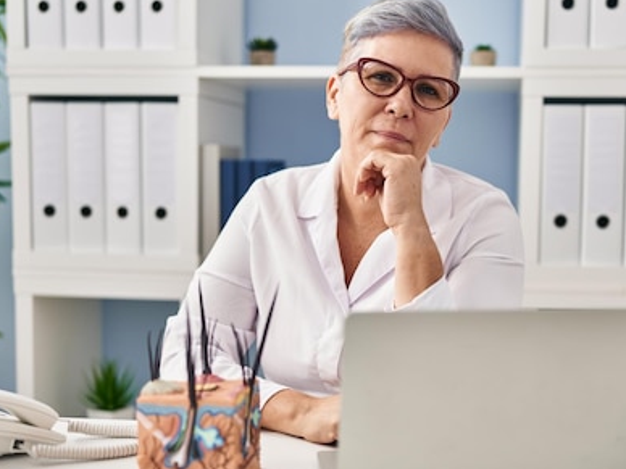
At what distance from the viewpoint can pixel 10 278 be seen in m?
2.72

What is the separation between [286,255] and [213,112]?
82 cm

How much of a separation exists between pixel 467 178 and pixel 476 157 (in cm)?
81

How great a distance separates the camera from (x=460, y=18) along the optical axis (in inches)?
96.1

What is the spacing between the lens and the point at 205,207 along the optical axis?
2.24 m

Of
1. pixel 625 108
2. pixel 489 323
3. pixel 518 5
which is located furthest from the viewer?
pixel 518 5

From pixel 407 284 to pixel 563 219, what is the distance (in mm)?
800

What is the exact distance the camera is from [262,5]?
2530 millimetres

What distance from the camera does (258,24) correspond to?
2533 mm

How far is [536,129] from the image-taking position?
6.78 ft

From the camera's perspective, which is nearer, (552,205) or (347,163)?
(347,163)

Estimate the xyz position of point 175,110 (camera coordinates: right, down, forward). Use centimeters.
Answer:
(-32, -29, 220)

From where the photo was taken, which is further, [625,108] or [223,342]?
[625,108]

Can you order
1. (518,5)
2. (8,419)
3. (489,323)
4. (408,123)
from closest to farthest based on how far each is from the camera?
(489,323), (8,419), (408,123), (518,5)

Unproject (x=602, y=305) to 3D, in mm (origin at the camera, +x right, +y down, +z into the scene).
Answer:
(651, 159, 2078)

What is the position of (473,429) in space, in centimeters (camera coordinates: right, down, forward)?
(15, 18, 87)

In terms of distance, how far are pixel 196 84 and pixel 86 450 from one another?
1.22m

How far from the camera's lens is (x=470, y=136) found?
8.09 feet

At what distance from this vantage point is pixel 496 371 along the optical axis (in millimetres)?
859

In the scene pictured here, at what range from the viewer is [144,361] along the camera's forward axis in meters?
2.65

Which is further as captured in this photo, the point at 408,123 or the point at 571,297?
the point at 571,297

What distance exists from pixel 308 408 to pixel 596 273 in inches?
40.9

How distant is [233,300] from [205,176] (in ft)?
2.25
